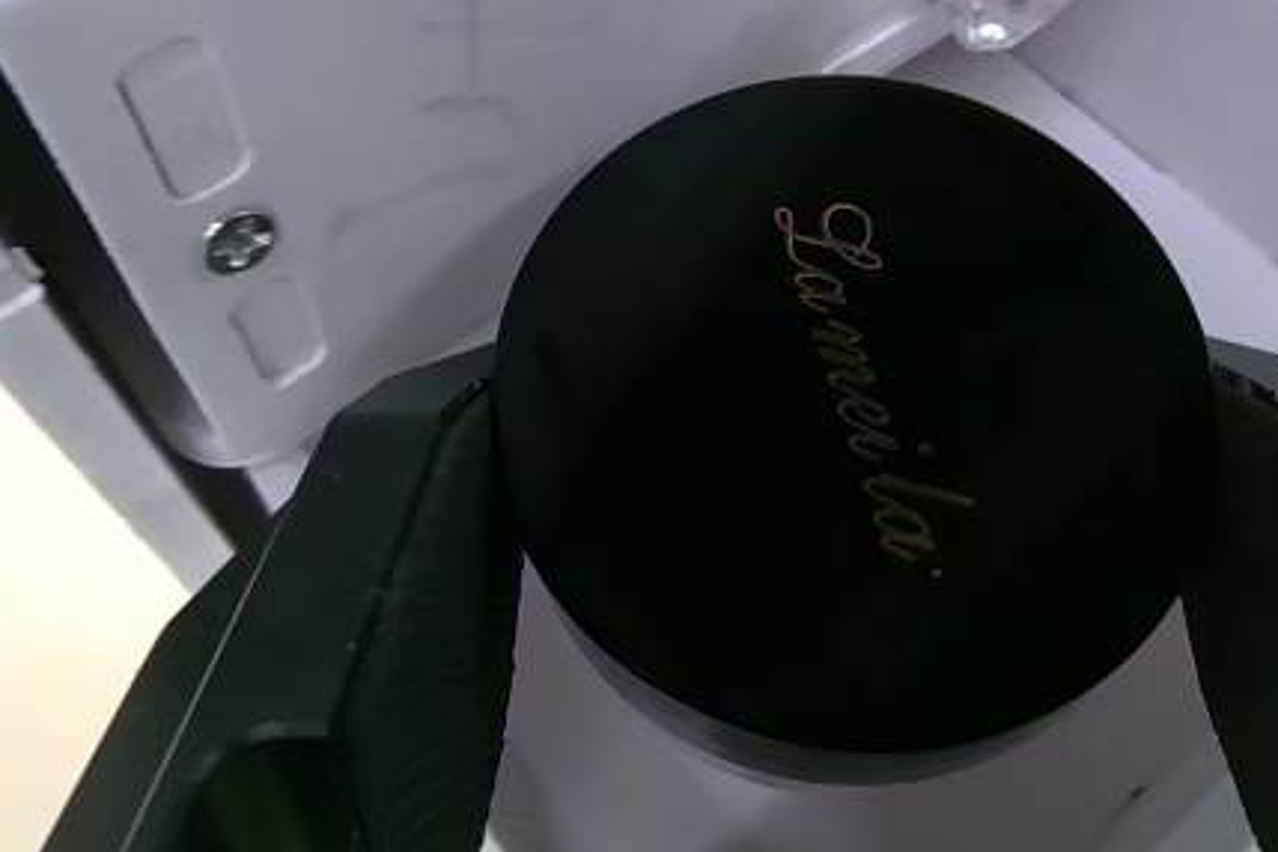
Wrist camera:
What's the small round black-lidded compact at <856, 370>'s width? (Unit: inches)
2.0in
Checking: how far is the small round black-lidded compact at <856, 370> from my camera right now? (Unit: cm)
Close to 8.2cm.
